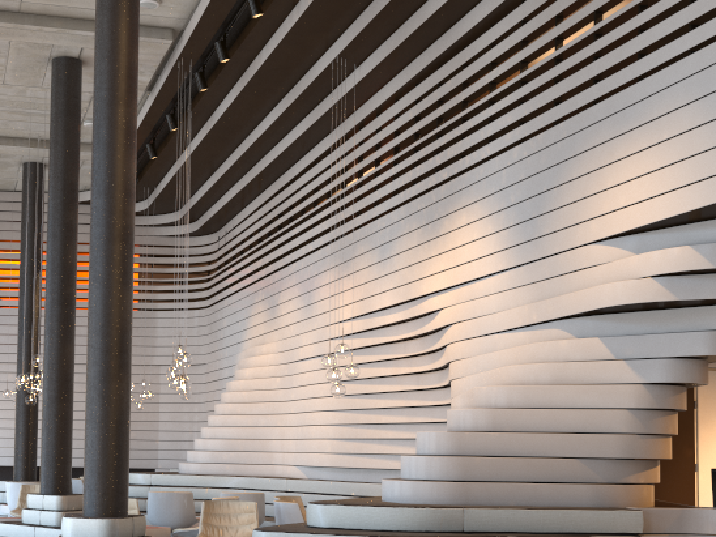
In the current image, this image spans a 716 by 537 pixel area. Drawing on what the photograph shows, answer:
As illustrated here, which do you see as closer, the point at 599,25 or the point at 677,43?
the point at 677,43

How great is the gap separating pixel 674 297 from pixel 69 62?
8.53m

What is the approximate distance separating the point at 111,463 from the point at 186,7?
584 centimetres

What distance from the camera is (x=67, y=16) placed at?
1307cm

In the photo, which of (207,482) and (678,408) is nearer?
(678,408)

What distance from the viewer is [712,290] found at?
809 centimetres

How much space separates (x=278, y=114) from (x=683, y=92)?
773cm

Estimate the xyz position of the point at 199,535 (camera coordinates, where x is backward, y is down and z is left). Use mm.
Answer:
(-11149, 2635, 1560)

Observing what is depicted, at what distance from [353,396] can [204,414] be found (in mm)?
7575

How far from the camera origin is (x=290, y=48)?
1317cm

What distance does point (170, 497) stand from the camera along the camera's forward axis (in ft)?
44.8

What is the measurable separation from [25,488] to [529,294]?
8518 millimetres

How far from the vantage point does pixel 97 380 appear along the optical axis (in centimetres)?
921

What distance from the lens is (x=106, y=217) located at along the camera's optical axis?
9.41 meters

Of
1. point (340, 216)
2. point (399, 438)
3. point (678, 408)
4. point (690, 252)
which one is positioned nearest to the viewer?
point (690, 252)

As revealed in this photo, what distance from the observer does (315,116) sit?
1469 cm

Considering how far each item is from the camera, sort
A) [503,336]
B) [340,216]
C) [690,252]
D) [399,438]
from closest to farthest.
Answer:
[690,252]
[503,336]
[399,438]
[340,216]

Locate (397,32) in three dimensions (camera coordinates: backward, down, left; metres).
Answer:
(-12.10, -2.39, -0.38)

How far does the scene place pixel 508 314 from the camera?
10.1 metres

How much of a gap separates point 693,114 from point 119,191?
4.42 m

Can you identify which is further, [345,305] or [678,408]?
[345,305]

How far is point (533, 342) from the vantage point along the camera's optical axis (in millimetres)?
9633

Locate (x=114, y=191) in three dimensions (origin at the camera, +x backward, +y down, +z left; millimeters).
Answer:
(-9455, -641, 2010)
